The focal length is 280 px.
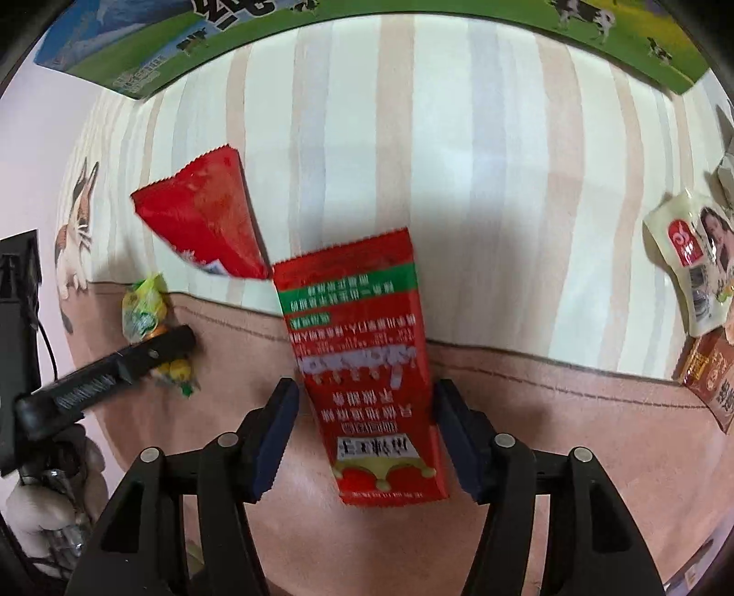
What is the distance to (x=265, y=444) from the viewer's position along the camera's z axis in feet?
0.23

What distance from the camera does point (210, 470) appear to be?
0.05 m

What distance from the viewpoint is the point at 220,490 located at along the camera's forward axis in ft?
0.15

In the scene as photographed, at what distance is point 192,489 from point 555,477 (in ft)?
0.31

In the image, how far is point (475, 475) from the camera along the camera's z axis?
0.06 meters

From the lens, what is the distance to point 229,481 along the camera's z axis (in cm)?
5.1

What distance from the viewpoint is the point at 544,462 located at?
0.06 m

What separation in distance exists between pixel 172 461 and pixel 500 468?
8.8cm

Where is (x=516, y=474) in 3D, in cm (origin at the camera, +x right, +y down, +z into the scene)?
(3.5, 3.9, 5.0)

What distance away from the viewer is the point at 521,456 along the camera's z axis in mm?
56

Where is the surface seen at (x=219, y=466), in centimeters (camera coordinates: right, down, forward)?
(-3.5, 3.9, 5.5)

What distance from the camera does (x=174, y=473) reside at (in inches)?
2.06

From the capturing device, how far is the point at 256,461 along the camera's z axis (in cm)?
6.2

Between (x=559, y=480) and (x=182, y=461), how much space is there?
0.10 meters

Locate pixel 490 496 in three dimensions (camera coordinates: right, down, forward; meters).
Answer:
(0.031, 0.047, 0.054)
